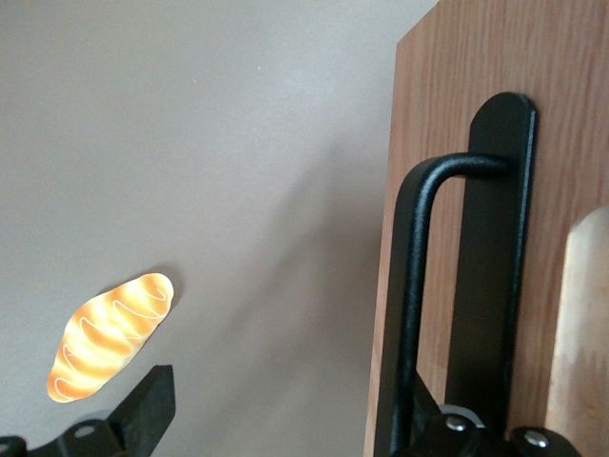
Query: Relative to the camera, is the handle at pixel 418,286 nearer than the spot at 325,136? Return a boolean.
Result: True
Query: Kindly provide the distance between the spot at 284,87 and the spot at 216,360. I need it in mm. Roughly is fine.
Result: 275
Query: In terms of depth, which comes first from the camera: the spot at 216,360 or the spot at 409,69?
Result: spot at 409,69
